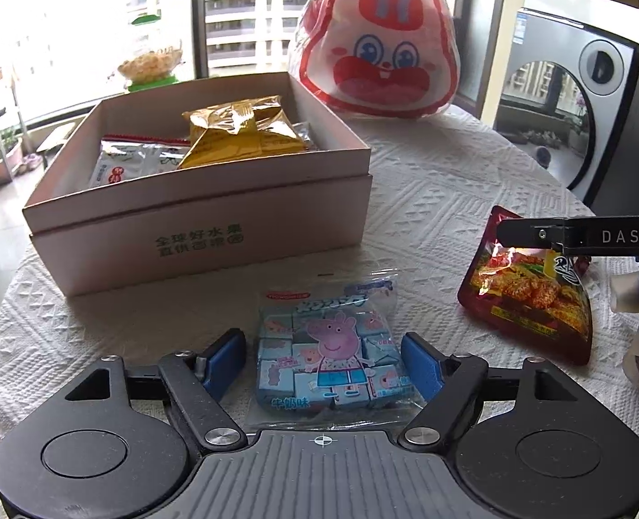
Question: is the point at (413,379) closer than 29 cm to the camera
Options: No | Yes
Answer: Yes

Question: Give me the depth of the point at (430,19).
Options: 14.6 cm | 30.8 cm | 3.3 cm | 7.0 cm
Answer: 30.8 cm

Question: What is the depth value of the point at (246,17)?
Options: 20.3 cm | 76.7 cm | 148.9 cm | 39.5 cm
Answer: 148.9 cm

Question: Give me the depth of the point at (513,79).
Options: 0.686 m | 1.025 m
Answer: 1.025 m

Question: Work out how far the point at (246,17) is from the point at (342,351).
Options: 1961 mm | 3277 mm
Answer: 1961 mm

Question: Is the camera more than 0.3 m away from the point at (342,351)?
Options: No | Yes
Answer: No

